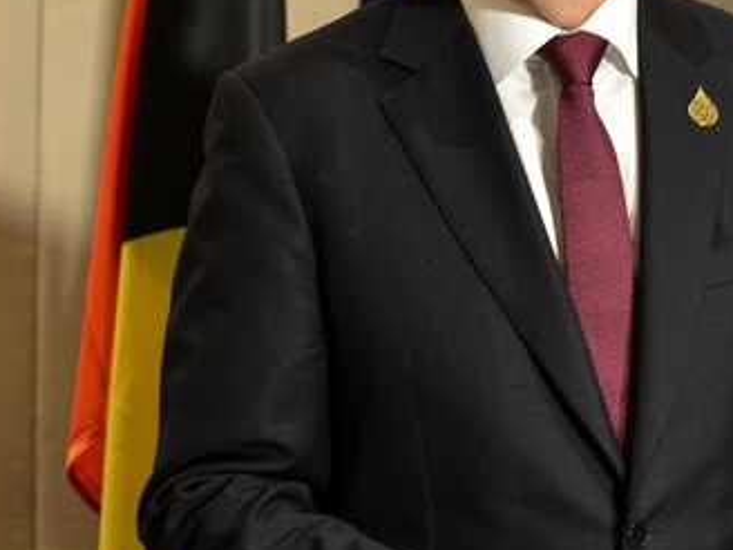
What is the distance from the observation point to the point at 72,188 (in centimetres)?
366

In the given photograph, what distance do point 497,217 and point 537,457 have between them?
0.70ft

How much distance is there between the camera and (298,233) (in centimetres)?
194

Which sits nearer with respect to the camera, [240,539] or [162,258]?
[240,539]

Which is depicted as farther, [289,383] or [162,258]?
[162,258]

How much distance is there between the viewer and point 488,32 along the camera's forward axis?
2033 mm

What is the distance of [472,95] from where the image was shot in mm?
2002

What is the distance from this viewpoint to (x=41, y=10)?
363cm

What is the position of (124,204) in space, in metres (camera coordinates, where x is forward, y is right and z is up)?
(2.99, -0.32, 0.09)

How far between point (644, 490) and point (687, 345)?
5.3 inches

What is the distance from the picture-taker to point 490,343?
1.91 m

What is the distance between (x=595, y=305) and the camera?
1947 mm

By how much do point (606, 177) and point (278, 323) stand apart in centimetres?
33

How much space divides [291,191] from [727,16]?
504 mm

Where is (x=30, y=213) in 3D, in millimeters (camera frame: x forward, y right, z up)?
(3650, -546, 101)

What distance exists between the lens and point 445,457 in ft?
6.30

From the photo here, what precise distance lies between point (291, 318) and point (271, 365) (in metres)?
0.05

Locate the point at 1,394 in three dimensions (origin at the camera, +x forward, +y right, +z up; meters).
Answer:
(3.66, -0.59, -0.19)

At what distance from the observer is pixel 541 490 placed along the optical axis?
190 cm

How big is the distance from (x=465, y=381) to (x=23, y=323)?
73.4 inches

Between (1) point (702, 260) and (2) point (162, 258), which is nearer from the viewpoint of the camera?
(1) point (702, 260)
